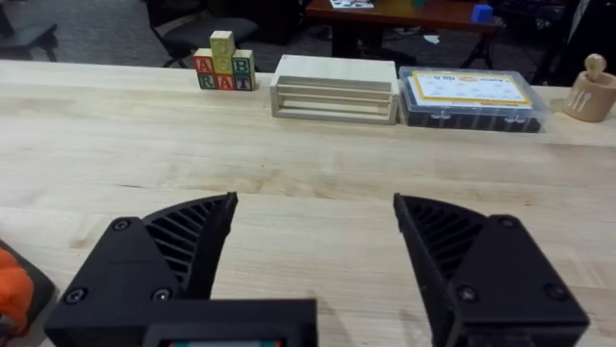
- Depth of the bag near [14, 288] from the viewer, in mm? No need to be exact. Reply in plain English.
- Roughly 262 mm.
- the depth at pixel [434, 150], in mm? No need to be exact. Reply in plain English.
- Pixel [434, 150] sits about 479 mm away.
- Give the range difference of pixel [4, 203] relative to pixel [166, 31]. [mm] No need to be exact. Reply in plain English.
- Roughly -1780 mm.
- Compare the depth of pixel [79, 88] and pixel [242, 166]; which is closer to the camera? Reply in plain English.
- Going with pixel [242, 166].
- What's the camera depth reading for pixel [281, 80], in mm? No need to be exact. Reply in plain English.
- That's 535 mm.
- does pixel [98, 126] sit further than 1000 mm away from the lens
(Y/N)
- N
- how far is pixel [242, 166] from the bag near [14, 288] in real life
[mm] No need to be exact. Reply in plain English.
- That's roughly 247 mm.
